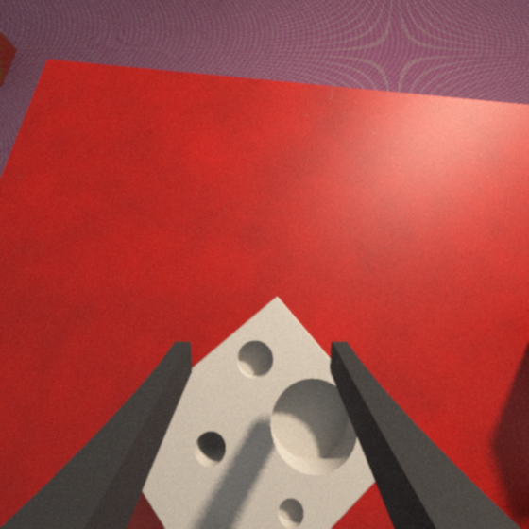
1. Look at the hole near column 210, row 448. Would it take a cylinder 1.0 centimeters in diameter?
Yes.
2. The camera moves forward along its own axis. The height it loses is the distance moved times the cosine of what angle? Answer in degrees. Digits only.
14
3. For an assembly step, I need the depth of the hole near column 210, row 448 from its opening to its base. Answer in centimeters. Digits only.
2.4
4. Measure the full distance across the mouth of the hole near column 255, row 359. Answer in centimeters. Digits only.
2.2
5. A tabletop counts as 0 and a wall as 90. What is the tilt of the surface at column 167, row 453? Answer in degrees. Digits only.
0
